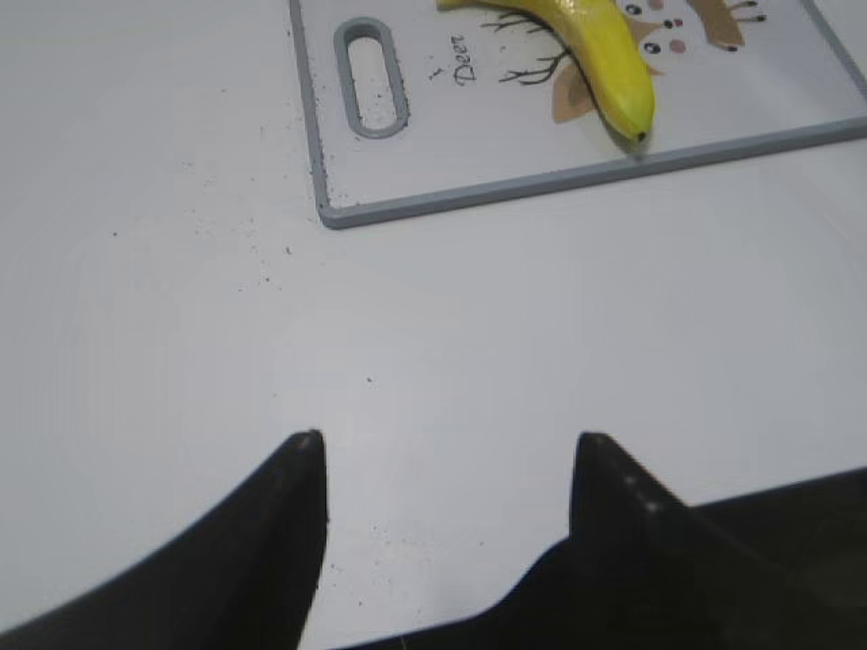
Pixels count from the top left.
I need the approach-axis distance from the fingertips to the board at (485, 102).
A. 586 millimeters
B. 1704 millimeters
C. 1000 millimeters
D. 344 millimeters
D
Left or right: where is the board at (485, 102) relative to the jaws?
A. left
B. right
B
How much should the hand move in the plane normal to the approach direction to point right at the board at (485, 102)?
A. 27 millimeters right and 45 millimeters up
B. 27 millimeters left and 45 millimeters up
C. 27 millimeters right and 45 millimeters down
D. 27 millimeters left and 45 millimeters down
A
